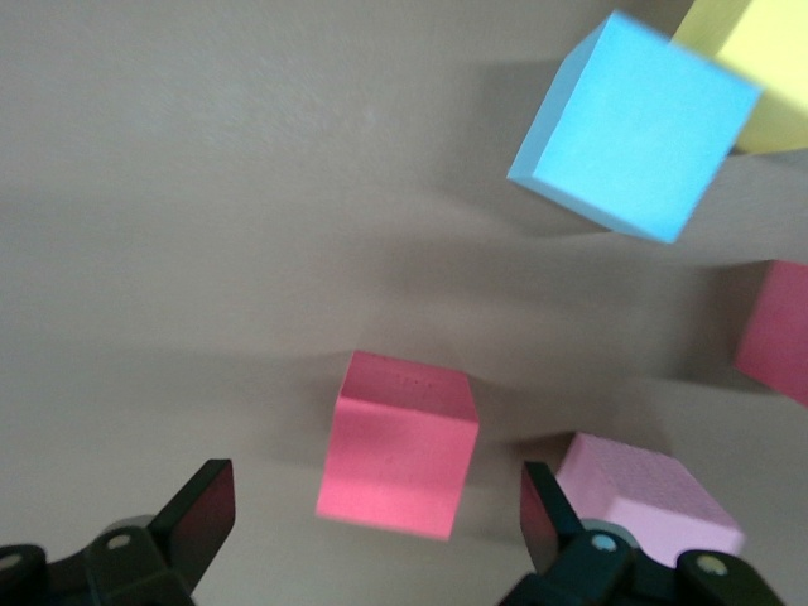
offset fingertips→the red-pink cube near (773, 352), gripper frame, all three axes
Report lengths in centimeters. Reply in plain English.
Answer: Looks like 18.6 centimetres right, 3.5 centimetres up and 7.3 centimetres forward.
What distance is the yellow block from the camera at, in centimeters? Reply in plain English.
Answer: The camera is 17.1 centimetres from the yellow block.
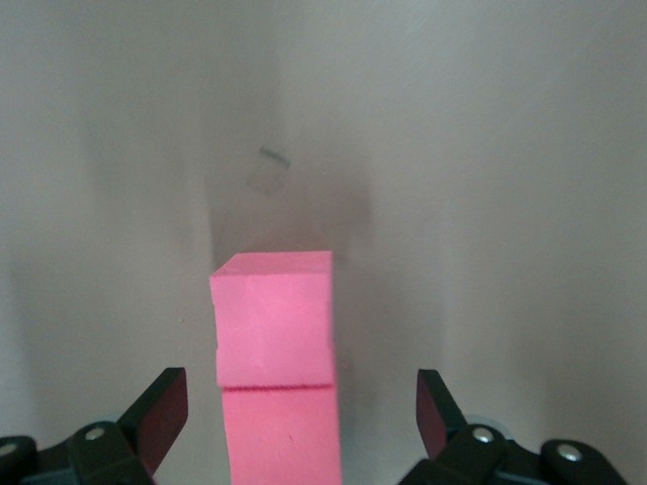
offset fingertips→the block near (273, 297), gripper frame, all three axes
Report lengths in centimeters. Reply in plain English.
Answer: Looks like 1.3 centimetres left, 4.0 centimetres up and 0.9 centimetres forward.
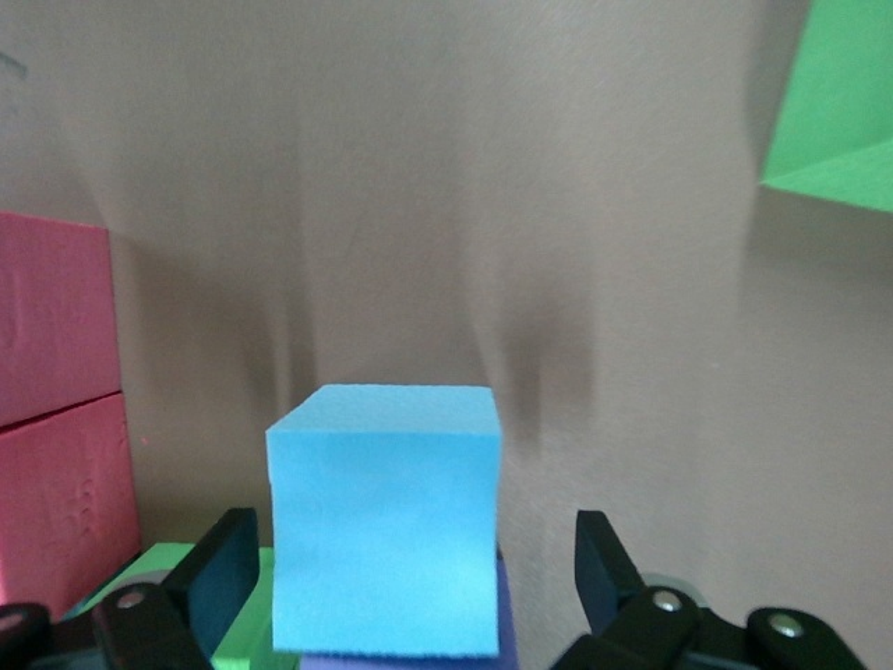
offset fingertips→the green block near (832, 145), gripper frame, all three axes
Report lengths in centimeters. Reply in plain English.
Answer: Looks like 11.7 centimetres right, 11.8 centimetres up and 0.4 centimetres back.
